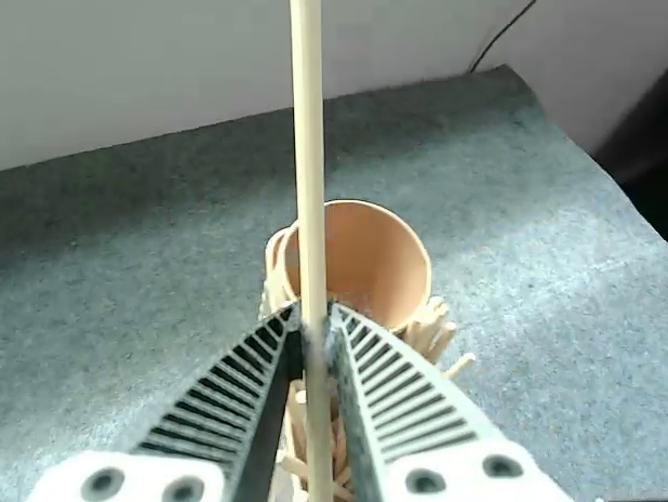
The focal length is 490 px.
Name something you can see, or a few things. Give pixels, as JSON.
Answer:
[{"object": "upright chopstick", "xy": [306, 152]}]

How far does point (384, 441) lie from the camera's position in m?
0.087

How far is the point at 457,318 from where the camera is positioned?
49.8 cm

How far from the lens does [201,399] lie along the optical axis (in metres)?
0.096

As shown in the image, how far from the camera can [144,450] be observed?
0.083 meters

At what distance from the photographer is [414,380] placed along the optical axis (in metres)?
0.103

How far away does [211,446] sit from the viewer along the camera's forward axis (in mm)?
87
